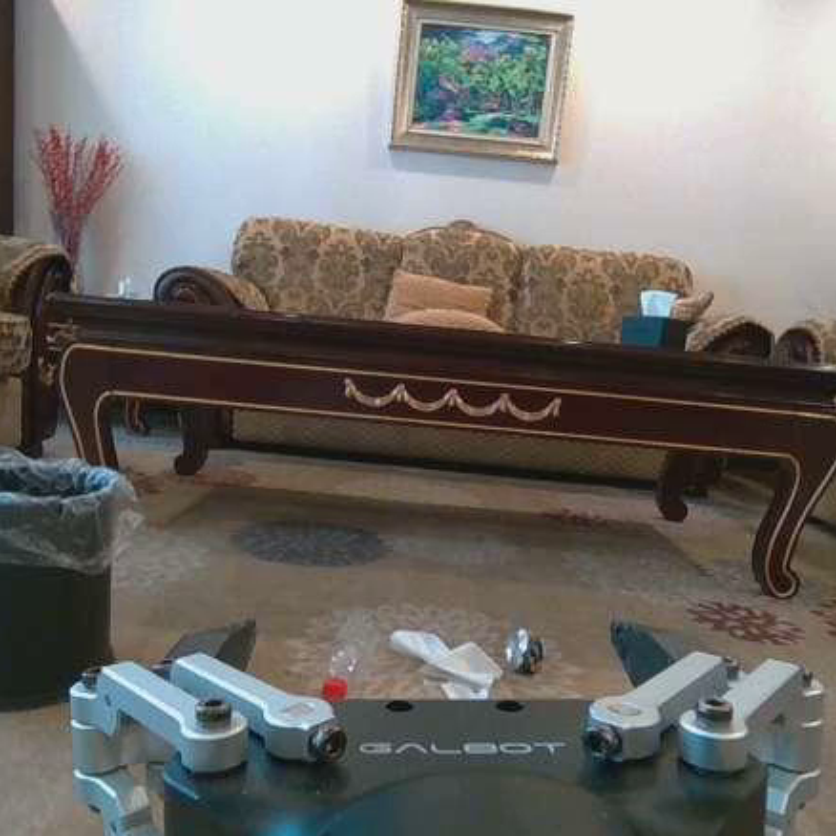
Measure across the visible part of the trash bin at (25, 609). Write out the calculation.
Actual span ≈ 33.7 cm
Opposite edges: (25, 457), (25, 707)
Apparent span = 707 - 457 = 250 px
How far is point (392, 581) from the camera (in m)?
1.525
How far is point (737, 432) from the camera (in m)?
1.586
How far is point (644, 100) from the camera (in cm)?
349.2
